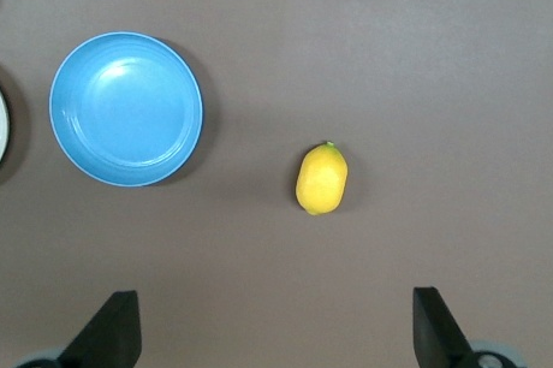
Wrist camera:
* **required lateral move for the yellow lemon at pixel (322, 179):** right
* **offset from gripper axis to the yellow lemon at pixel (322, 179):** right 32 mm, down 49 mm
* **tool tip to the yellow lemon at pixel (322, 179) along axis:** 387 mm
